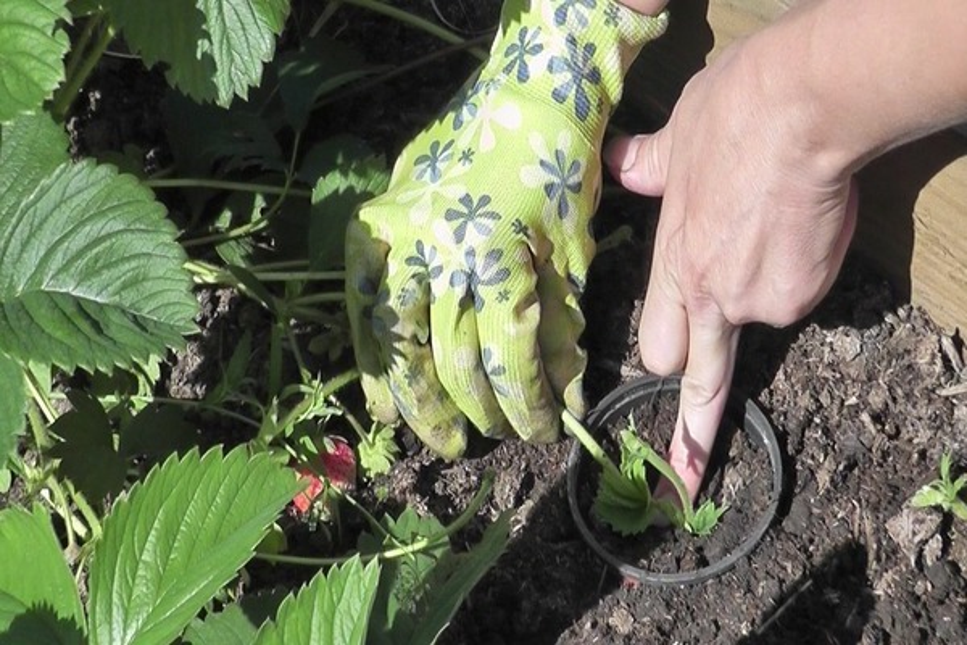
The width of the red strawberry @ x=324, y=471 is 2.3 cm.
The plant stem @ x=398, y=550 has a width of 0.3 cm.
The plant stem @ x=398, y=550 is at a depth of 77.9 cm.
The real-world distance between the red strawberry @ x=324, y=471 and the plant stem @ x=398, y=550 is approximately 5.4 cm.
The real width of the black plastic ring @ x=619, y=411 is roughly 8.5 cm.
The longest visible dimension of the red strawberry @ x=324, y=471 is 3.4 cm.
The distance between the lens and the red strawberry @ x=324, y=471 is 81.4 cm.
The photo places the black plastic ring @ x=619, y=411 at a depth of 82.8 cm.
